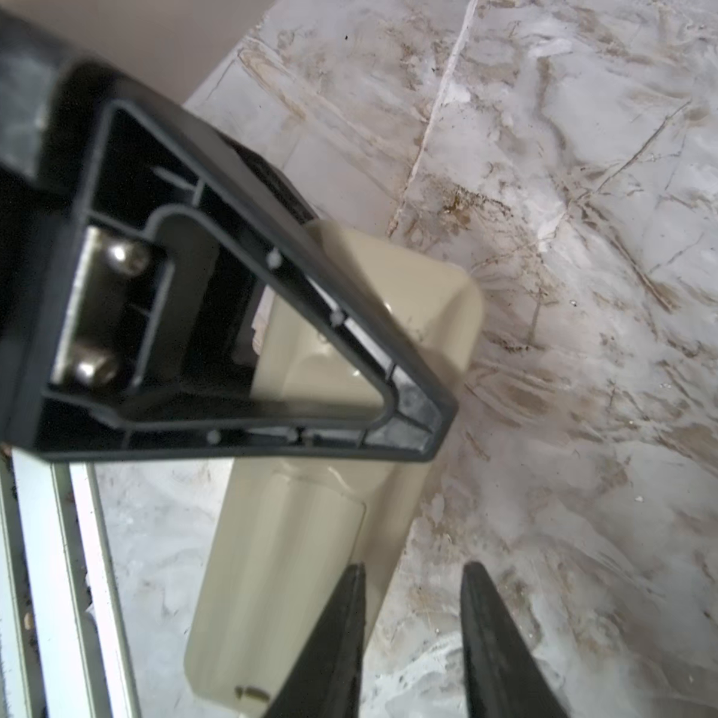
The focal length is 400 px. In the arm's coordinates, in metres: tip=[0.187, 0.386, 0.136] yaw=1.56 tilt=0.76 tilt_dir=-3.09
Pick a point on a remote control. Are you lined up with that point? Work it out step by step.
Remote control: at (296, 560)
Spot straight below the gripper: (423, 530)
Error right in the picture ~ -0.027 m
Error up in the picture ~ 0.005 m (as if seen from straight overhead; perspective puts the point's pixel below the landing spot)
Picture right, in the arm's axes = (cos(yaw), sin(yaw)) = (cos(1.56), sin(1.56)) = (0.011, 1.000)
Picture up, in the arm's axes = (-sin(yaw), cos(yaw)) = (-1.000, 0.011)
Move = error right * picture right + error up * picture up = -0.027 * (0.011, 1.000) + 0.005 * (-1.000, 0.011) = (-0.005, -0.027) m
New position = tip + move = (0.187, 0.386) + (-0.005, -0.027) = (0.182, 0.359) m
Distance to move = sqrt((-0.005)**2 + (-0.027)**2) = 0.027 m
Lined up (within 0.02 m)? 0.027 >= 0.02, so no
